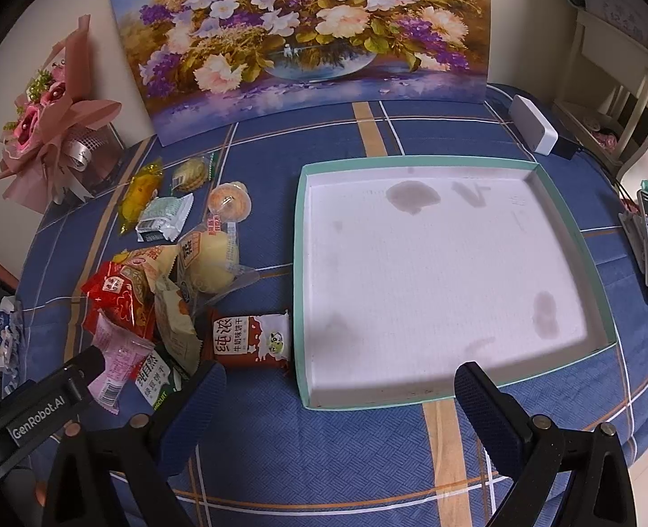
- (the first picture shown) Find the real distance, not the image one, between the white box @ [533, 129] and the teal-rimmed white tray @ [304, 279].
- 393mm.
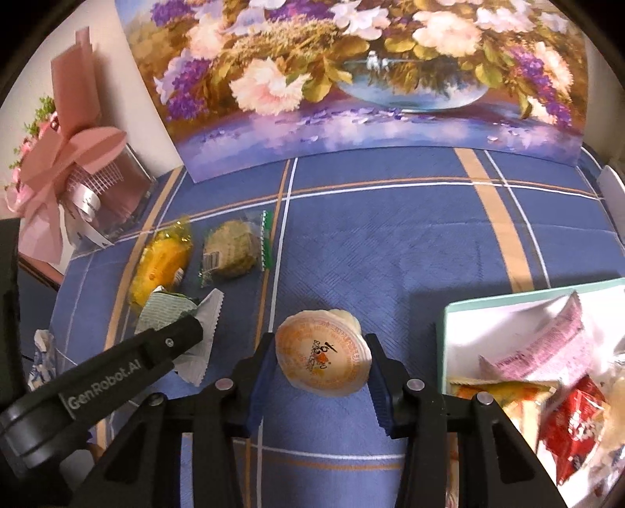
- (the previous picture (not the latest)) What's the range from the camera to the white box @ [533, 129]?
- 285mm.
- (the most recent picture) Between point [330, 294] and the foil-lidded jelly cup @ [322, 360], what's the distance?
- 76mm.
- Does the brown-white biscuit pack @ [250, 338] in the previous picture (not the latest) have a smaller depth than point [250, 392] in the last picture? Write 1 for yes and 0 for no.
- 0
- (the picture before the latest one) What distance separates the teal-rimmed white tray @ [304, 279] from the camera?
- 233mm.
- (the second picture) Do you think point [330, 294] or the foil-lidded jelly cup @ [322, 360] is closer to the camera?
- The foil-lidded jelly cup @ [322, 360].
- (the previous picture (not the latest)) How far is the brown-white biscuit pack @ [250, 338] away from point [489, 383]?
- 168mm.
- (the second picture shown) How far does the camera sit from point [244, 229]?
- 196mm.
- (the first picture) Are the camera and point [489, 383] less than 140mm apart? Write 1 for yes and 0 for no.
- 1
